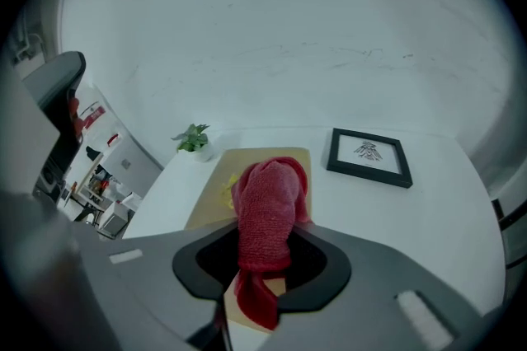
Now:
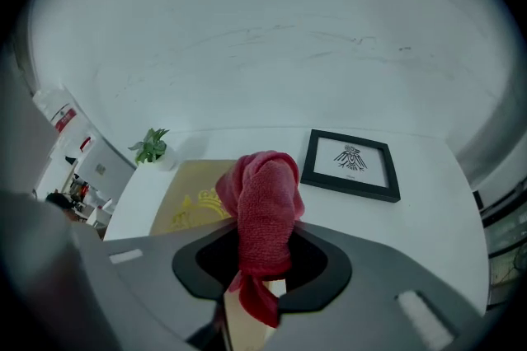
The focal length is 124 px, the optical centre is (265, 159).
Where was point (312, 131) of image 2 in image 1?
[334, 129]
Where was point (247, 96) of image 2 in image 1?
[279, 99]
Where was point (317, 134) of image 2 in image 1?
[338, 132]
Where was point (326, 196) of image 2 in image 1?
[348, 180]
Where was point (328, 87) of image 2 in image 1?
[347, 92]
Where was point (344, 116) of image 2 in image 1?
[361, 116]
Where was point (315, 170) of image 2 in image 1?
[338, 159]
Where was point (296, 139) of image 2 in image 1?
[320, 136]
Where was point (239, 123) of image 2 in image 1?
[269, 122]
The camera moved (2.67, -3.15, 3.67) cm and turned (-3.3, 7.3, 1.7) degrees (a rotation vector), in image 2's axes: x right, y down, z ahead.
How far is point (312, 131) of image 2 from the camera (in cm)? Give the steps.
In image 1: (334, 129)
Lens distortion: too large to triangulate
Depth: about 22.3 cm
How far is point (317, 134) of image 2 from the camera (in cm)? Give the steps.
In image 1: (338, 132)
Lens distortion: too large to triangulate
Depth: about 21.7 cm
